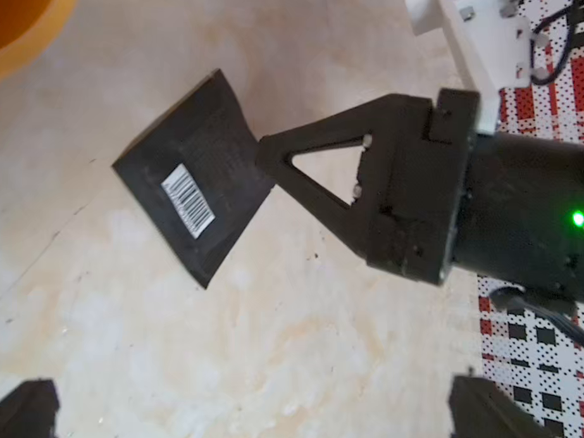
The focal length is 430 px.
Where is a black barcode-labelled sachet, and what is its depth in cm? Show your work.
Position in the image: (179, 186)
Edge pixels: (171, 172), (205, 229)
Size in the image = √((205 − 171)² + (229 − 172)²) = 66 px
Actual size ≈ 3.5 cm
Depth = focal length × actual size ÷ size in the image = 430 × 3.5 ÷ 66 = 22.8 cm
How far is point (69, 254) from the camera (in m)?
0.179
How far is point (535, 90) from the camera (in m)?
0.601
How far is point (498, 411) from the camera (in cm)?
8.0
